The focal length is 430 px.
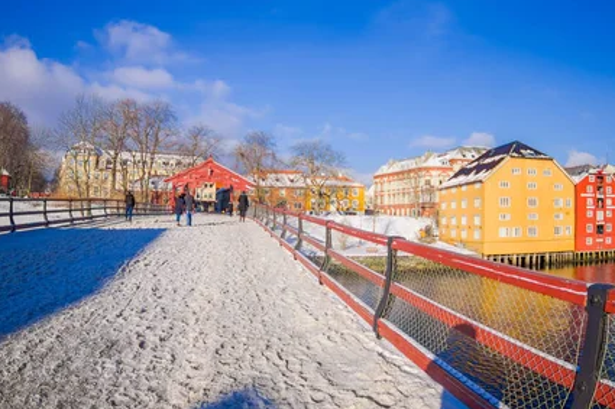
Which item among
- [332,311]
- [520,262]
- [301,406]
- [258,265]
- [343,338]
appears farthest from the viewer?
[520,262]

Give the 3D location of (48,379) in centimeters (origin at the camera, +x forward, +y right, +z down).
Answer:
(379, -210, 142)

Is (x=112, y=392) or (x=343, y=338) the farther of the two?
(x=343, y=338)

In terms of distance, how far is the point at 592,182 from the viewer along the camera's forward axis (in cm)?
5064

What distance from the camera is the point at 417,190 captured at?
77655 millimetres

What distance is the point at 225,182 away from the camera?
172 ft

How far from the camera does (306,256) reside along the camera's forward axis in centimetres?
980

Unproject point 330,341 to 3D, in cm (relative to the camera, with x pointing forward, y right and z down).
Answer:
(468, 26, 145)

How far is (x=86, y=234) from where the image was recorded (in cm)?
1529

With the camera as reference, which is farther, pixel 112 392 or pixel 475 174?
pixel 475 174

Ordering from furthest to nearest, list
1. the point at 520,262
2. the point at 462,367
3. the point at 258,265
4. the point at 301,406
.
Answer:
1. the point at 520,262
2. the point at 258,265
3. the point at 462,367
4. the point at 301,406

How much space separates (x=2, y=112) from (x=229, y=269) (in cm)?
6333

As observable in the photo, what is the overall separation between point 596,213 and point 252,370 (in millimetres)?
59724

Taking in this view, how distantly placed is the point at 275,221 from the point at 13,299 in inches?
393

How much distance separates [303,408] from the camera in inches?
130

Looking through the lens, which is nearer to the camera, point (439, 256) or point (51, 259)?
point (439, 256)

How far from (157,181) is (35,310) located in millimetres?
54204

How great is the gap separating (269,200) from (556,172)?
128 feet

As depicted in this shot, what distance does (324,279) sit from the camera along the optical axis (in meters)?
7.46

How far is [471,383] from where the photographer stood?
3.30 meters

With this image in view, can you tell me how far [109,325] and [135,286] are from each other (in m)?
2.11

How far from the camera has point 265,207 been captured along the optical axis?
771 inches

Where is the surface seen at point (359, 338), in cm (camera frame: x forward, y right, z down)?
(473, 58, 145)
